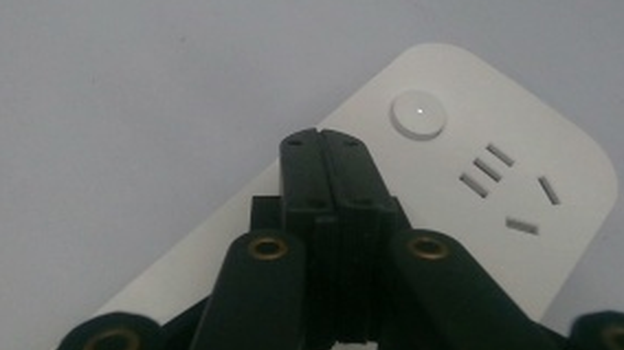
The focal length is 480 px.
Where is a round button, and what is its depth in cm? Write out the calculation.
Pixel: (418, 117)
Edge pixels: (392, 115), (444, 115)
Size in pixels = 444 - 392 = 52 px
True size ≈ 1.5 cm
Depth = focal length * true size / size in pixels = 480 * 1.5 / 52 = 13.8 cm
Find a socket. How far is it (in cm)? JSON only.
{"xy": [508, 186], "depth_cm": 12.0}
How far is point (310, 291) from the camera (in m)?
0.071
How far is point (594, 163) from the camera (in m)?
0.125
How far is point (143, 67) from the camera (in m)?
0.171
